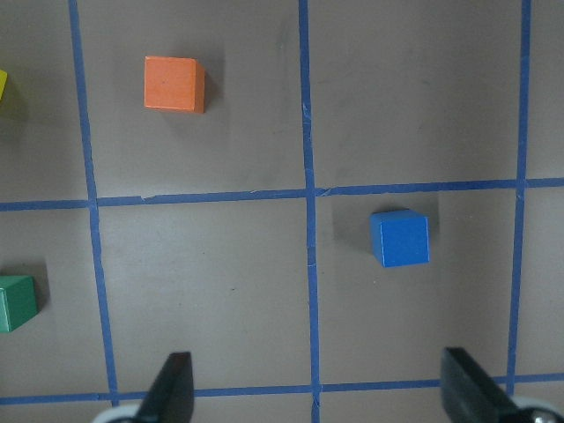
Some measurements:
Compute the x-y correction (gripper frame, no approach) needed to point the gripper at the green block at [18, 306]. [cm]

left 30.5; down 7.3

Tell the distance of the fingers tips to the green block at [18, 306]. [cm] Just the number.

42.3

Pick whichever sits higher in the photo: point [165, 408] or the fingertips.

The fingertips

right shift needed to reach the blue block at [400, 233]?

Yep

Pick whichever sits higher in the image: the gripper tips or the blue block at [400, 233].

The blue block at [400, 233]

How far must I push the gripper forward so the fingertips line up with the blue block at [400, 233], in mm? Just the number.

258

